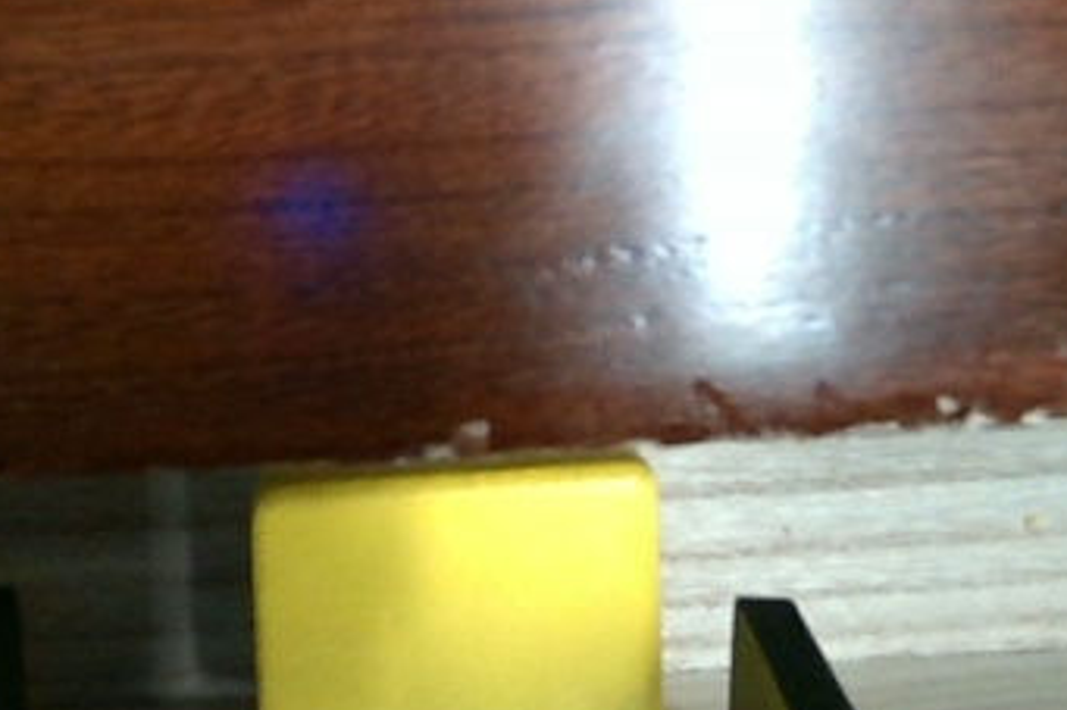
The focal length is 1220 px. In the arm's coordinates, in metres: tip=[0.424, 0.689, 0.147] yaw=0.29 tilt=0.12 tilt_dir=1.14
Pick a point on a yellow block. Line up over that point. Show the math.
Yellow block: at (461, 658)
Spot straight below the gripper: (388, 626)
Error right in the picture ≈ 0.009 m
Error up in the picture ≈ 0.002 m
Picture right, in the arm's axes = (cos(yaw), sin(yaw)) = (cos(0.29), sin(0.29)) = (0.958, 0.286)
Picture up, in the arm's axes = (-sin(yaw), cos(yaw)) = (-0.286, 0.958)
Move = error right × picture right + error up × picture up = 0.009 × (0.958, 0.286) + 0.002 × (-0.286, 0.958) = (0.008, 0.004) m
New position = tip + move = (0.424, 0.689) + (0.008, 0.004) = (0.432, 0.693) m
Length of the move = √(0.008² + 0.004²) = 0.009 m
Already lined up (within 0.02 m)? 0.009 < 0.02, so yes
